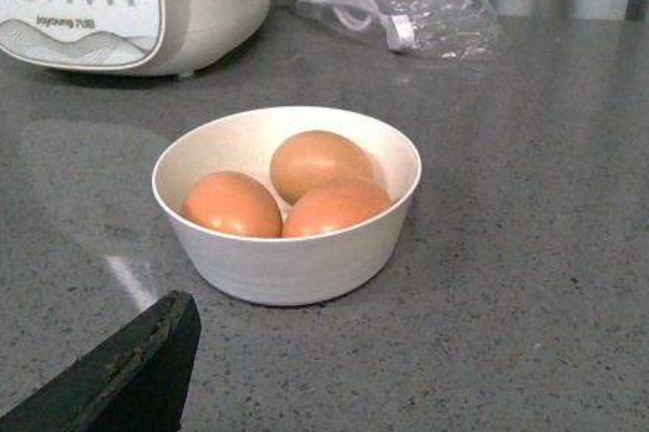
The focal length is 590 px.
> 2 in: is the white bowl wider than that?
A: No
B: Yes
B: Yes
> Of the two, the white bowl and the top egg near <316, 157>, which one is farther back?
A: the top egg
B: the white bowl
A: the top egg
